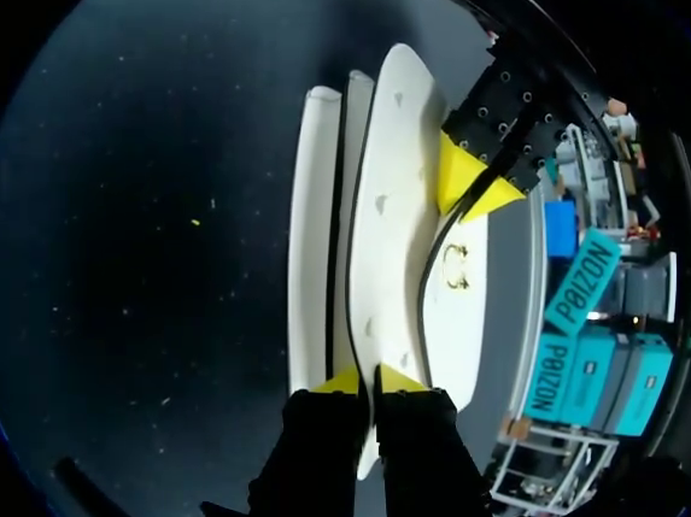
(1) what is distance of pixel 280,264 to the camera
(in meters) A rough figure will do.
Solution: Roughly 0.11 m
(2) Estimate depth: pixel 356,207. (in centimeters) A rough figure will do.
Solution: Roughly 9 cm
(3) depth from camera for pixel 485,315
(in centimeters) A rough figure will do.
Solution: Roughly 26 cm
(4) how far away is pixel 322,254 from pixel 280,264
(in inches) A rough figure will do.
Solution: Roughly 1 in
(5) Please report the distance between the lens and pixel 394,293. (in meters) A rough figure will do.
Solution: Roughly 0.11 m
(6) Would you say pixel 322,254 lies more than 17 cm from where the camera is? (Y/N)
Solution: N
